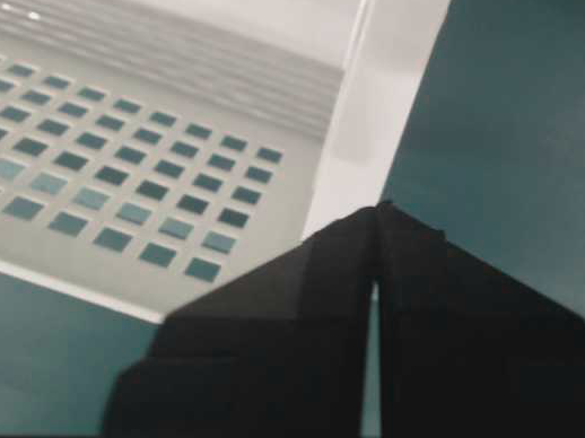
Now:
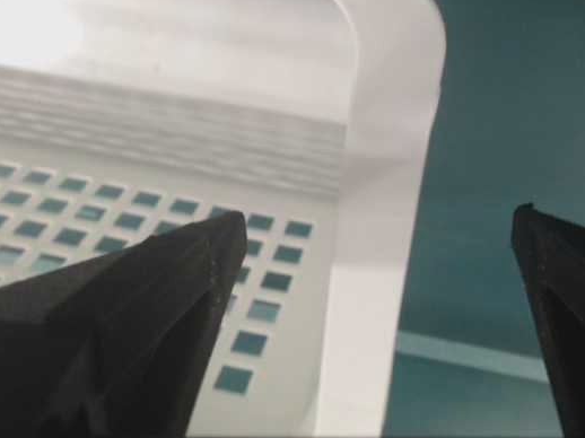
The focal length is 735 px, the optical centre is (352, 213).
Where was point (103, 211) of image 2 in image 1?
[84, 110]
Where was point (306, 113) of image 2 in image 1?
[292, 48]
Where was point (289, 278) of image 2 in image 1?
[259, 194]
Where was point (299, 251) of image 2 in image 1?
[269, 174]
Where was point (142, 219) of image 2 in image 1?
[122, 123]
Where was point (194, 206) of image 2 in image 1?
[172, 120]
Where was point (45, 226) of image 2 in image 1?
[28, 114]
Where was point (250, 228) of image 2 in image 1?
[223, 147]
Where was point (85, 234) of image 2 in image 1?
[67, 127]
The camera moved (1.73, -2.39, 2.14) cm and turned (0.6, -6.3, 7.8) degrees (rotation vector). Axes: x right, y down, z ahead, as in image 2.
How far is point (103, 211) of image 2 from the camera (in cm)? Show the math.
In image 1: (84, 110)
Lens distortion: small
Without the rotation = (84, 110) rotated by (-0.6, 6.3, -7.8) degrees = (162, 152)
Parallax in x = 162 - 103 = 59 px
Pixels from centre = 162 - 352 = -190 px
Depth = (focal length * move right - pixels from centre * move ahead) / parallax = (735 * 1.73 - (-190) * 2.14) / 59 = (1271.55 - (-406.6)) / 59 = 1678.15 / 59 = 28.4 cm
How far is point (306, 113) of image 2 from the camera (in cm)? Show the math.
In image 1: (292, 48)
Lens distortion: small
Without the rotation = (292, 48) rotated by (-0.6, 6.3, -7.8) degrees = (352, 61)
Parallax in y = 61 - 113 = -52 px
Pixels from centre = 61 - 213 = -152 px
Depth = (focal length * move down - pixels from centre * move ahead) / parallax = (735 * (-2.39) - (-152) * 2.14) / (-52) = (-1756.65 - (-325.28)) / (-52) = -1431.37 / (-52) = 27.5 cm
